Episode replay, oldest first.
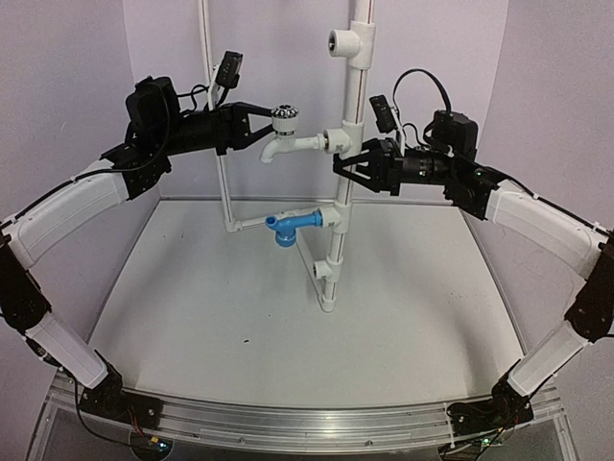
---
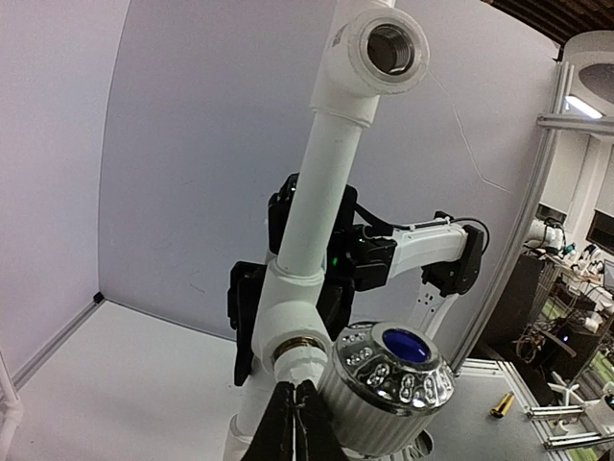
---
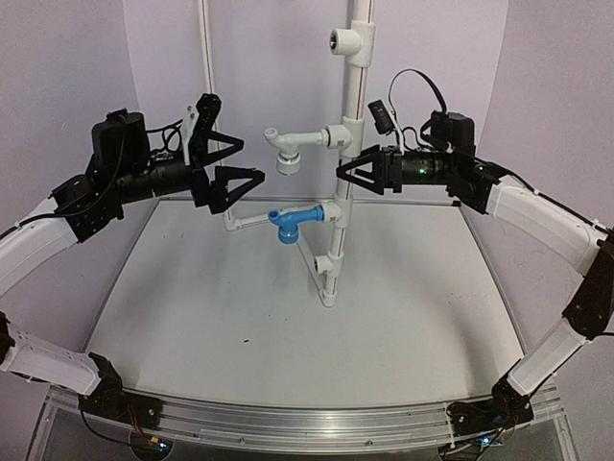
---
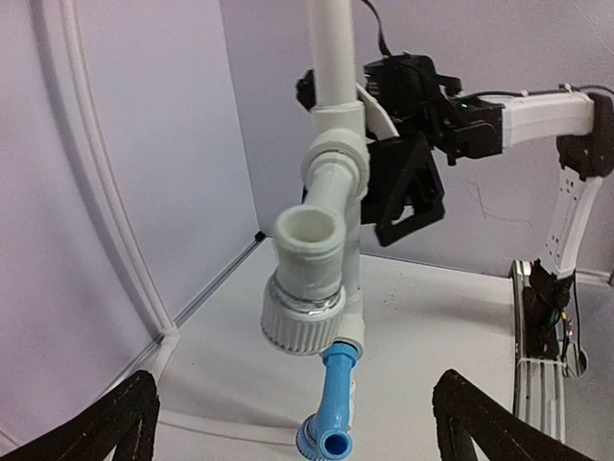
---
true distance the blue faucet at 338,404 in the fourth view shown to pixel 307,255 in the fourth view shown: 5.4 inches
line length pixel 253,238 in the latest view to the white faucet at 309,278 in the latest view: 35.3 inches
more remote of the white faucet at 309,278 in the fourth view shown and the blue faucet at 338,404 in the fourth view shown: the blue faucet
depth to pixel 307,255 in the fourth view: 4.5 inches
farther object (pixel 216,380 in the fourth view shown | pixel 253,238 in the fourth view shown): pixel 253,238 in the fourth view shown
